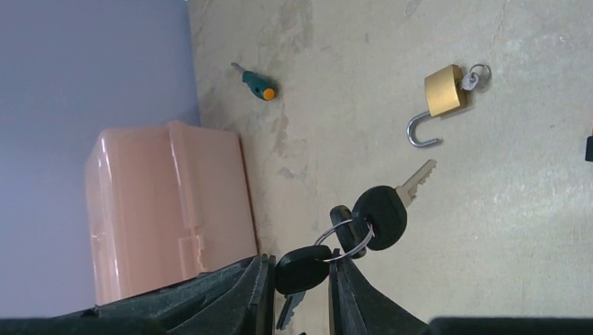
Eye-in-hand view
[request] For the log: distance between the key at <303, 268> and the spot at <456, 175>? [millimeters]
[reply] 246 millimeters
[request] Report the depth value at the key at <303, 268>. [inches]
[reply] 5.6 inches
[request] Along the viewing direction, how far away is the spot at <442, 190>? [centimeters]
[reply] 35.5 centimeters
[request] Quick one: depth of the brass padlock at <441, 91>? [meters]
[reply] 0.339 meters
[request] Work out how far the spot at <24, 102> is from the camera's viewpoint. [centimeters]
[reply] 69.1 centimeters
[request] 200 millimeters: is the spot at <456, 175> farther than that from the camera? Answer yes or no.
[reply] Yes
